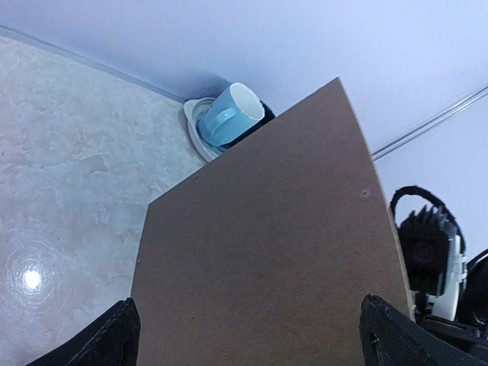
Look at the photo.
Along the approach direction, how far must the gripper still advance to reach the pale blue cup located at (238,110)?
Approx. 15 inches.
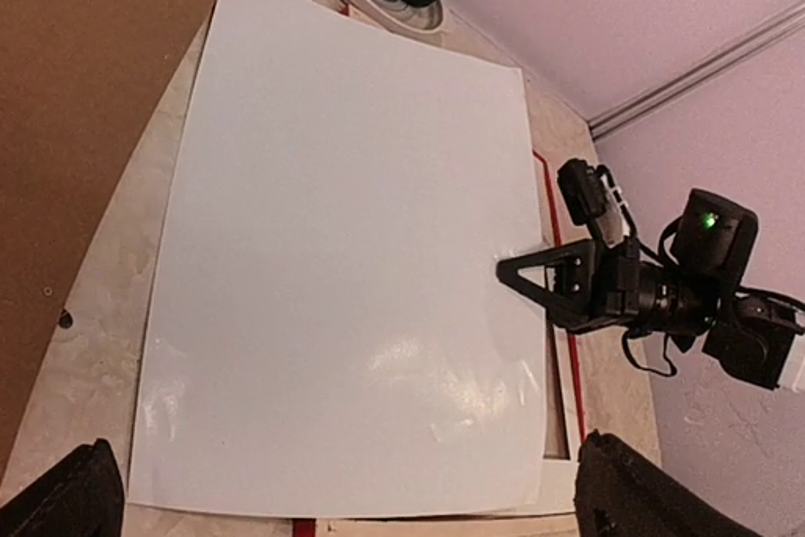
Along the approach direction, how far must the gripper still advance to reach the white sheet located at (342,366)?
Approx. 8 inches.
